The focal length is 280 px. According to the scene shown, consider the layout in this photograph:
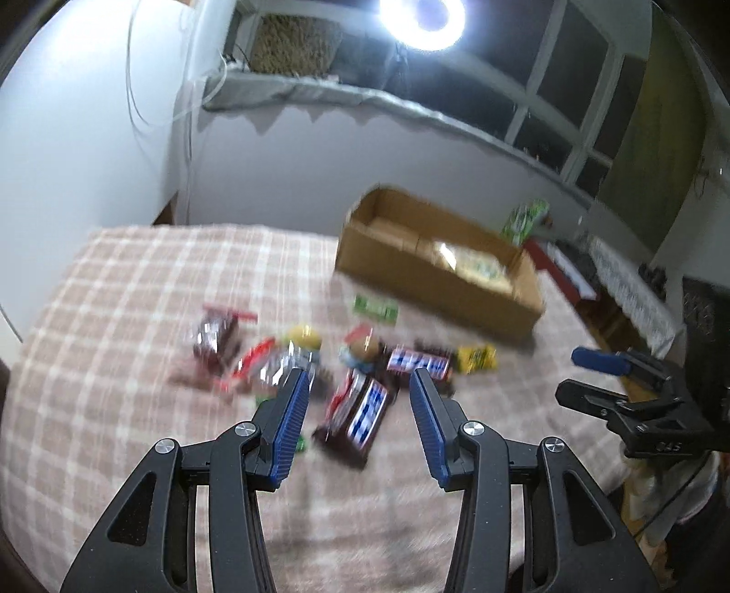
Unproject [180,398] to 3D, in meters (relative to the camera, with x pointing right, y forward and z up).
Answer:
(-0.133, 0.169, -0.070)

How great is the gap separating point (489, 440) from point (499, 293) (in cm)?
23.6

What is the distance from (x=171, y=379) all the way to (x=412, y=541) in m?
0.213

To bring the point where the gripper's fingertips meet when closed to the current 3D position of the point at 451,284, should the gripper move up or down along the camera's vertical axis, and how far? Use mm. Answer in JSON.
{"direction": "up", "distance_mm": 55}

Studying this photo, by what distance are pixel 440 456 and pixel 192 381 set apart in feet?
0.624

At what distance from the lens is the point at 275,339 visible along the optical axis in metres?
0.236

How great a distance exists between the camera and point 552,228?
2.970 feet

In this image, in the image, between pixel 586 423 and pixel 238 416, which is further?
pixel 586 423

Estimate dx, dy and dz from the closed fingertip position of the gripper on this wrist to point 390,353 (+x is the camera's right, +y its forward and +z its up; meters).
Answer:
(0.027, 0.107, -0.008)

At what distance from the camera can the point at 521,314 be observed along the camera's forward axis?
0.280 m

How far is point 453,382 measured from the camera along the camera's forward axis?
25.4cm

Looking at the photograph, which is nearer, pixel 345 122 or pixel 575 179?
pixel 345 122

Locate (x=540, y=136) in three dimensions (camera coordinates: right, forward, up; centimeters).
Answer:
(123.6, 137.2, 114.0)

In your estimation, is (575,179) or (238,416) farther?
(575,179)

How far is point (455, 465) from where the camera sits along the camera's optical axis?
0.064 m

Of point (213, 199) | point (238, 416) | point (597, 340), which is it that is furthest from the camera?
point (597, 340)

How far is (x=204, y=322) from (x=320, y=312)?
114 mm

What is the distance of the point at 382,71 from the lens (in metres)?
1.047

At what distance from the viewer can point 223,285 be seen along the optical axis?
262 mm

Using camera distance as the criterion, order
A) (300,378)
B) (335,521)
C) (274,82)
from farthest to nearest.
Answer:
1. (274,82)
2. (335,521)
3. (300,378)

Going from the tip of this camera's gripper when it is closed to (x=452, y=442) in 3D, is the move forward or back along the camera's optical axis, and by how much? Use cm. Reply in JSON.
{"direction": "back", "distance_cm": 5.9}

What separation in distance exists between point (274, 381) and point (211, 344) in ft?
0.178

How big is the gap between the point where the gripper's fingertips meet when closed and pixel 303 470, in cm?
9.2

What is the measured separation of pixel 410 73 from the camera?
106.3 cm

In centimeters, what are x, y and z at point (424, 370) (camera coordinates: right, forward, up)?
(2.7, 11.5, -2.8)

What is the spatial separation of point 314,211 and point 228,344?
642 mm

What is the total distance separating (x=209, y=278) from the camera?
0.263 metres
